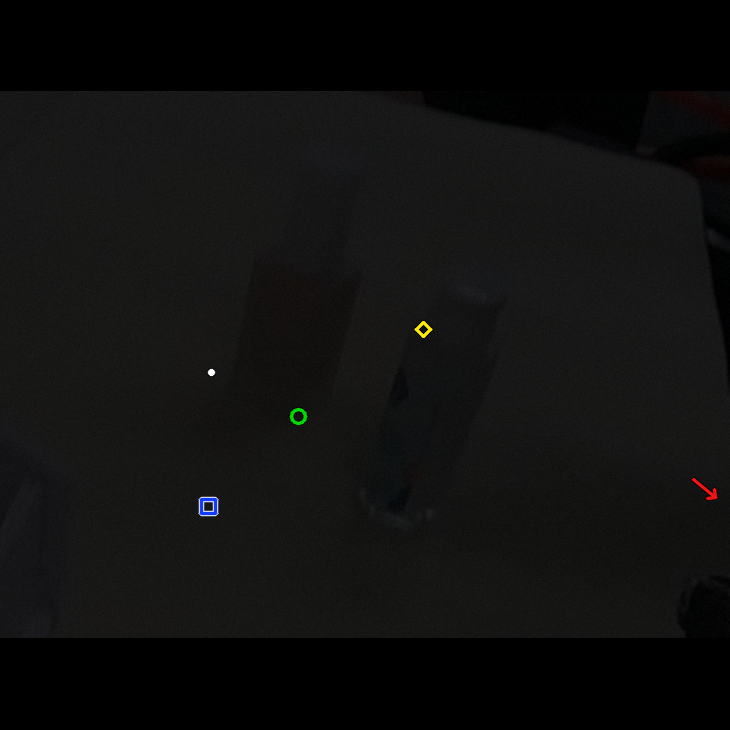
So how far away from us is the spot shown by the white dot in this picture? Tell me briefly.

Maybe 460 mm.

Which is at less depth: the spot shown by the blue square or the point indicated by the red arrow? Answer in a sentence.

The spot shown by the blue square is nearer.

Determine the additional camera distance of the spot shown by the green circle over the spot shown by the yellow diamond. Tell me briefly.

About 70 mm.

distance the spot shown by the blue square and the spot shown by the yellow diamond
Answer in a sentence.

It's about 102 mm.

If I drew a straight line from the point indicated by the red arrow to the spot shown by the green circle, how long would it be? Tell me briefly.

Around 179 mm, point to point.

